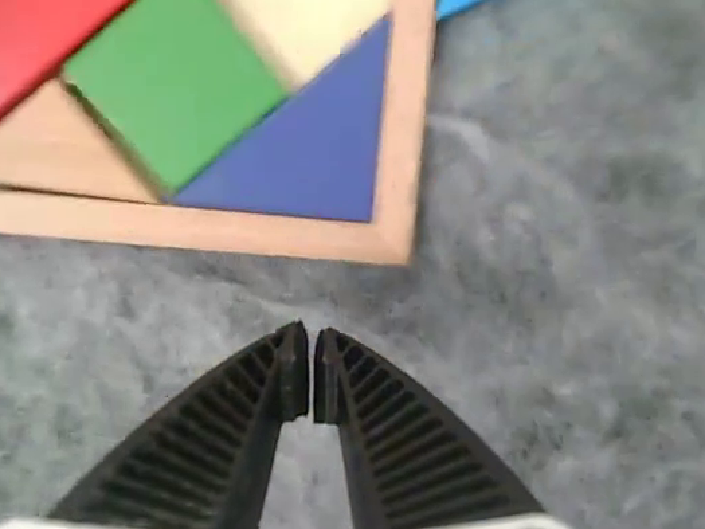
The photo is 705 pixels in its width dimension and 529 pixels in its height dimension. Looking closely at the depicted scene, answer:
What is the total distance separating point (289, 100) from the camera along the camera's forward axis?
0.474 ft

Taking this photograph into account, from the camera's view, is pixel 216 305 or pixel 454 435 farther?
pixel 216 305

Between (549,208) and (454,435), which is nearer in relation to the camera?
(454,435)

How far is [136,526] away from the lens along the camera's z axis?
7.8cm

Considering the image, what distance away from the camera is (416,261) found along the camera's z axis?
6.27 inches

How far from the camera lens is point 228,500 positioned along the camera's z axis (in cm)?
8.6

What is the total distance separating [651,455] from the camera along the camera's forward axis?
0.17 meters

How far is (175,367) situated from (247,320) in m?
0.02

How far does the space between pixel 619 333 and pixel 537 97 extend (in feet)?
0.22

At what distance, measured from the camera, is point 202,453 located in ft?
0.31

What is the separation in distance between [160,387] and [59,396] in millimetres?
26

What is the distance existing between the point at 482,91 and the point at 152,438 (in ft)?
0.37

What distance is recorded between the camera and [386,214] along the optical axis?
0.15m

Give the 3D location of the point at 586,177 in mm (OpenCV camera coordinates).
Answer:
(61, -23, 158)

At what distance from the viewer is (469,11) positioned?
0.15m

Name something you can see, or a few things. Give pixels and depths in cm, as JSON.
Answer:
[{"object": "square wooden tray", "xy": [399, 85], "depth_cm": 14.6}]

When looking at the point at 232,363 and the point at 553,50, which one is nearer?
the point at 232,363

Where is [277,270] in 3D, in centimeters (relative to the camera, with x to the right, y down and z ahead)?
(-2.0, 0.2, 15.7)
